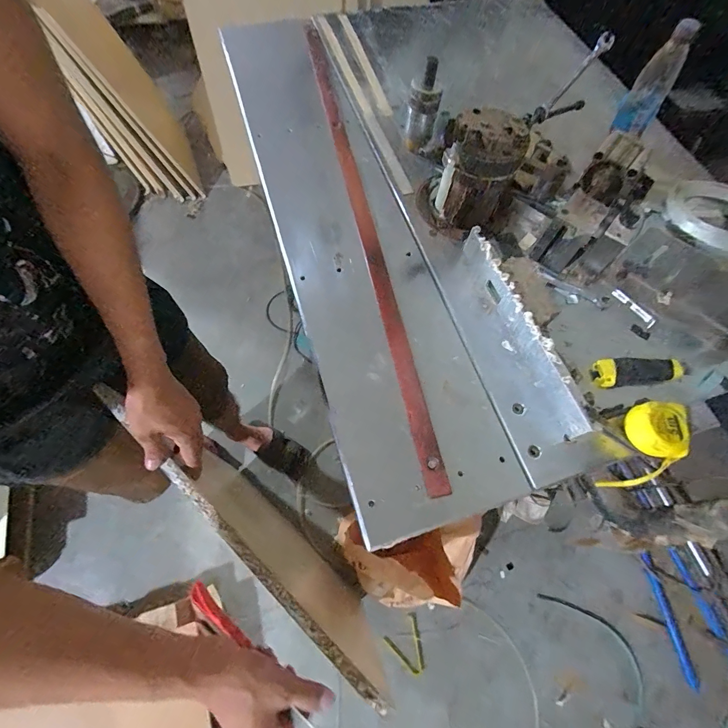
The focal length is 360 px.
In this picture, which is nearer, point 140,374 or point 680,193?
point 140,374

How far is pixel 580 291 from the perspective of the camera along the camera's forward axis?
22.81 inches

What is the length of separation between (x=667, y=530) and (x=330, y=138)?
0.846 meters

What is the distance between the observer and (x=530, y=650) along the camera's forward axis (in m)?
1.043

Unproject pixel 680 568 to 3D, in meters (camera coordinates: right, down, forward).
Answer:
(0.961, 0.622, 1.107)

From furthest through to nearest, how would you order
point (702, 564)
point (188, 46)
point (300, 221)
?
1. point (188, 46)
2. point (702, 564)
3. point (300, 221)

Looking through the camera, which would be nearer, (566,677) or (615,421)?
(615,421)

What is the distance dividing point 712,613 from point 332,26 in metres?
1.867

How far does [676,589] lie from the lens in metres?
1.093

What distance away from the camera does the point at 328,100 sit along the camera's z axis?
73.2 centimetres

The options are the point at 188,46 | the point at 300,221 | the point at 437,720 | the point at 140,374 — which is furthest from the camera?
the point at 188,46

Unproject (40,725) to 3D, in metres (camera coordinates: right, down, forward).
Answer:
(-1.086, 1.211, 1.221)

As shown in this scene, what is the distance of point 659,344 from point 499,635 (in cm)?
96.0

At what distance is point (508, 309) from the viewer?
0.523 m

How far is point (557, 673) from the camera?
1025mm

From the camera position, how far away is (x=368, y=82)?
2.502ft

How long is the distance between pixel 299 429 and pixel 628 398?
97.4 cm

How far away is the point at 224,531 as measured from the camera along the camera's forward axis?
44.2 centimetres

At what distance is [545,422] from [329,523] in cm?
86.1

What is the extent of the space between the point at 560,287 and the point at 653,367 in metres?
0.171

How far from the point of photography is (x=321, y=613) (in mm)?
1046

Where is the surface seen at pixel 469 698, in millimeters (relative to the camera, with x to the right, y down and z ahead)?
(282, 896, 975)

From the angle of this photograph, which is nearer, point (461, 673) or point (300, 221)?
point (300, 221)
